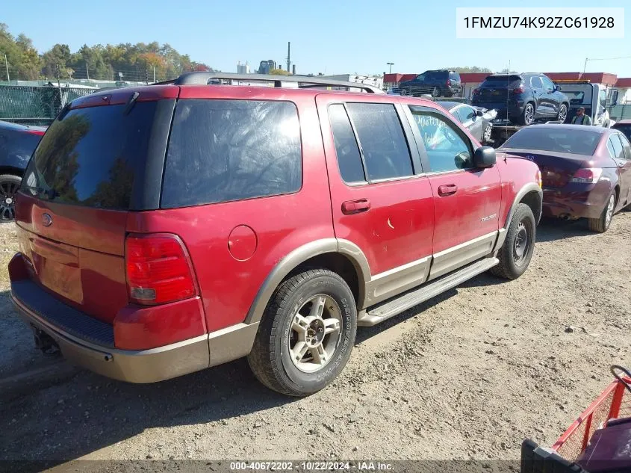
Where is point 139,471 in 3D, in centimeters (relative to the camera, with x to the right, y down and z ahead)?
(-92, 123, 258)

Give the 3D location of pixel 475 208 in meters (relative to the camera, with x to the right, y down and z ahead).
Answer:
(1.44, -0.26, 4.43)

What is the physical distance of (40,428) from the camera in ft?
9.55

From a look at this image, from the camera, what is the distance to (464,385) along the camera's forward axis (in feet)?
11.2

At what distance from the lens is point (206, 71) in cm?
302

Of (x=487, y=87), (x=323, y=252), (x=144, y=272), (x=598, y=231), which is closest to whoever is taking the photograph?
(x=144, y=272)

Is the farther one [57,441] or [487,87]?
[487,87]

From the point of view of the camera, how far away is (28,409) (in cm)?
308

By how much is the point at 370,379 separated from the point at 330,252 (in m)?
1.01

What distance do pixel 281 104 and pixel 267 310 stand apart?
4.10ft

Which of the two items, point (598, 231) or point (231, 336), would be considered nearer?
point (231, 336)

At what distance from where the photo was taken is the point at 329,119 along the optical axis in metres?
3.29

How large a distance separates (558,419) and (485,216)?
6.67 feet

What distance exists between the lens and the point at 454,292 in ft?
17.0

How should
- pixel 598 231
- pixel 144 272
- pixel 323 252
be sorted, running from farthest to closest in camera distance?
pixel 598 231, pixel 323 252, pixel 144 272

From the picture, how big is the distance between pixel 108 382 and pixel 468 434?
7.86ft

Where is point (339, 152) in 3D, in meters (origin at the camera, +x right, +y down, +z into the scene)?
(0.16, -0.56, 3.29)

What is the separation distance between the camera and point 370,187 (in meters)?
3.44

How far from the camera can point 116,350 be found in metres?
2.46

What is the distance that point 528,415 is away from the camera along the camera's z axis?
3102 mm

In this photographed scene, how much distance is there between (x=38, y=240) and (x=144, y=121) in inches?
44.9

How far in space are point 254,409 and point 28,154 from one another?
5979mm

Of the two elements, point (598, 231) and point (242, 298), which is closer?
point (242, 298)
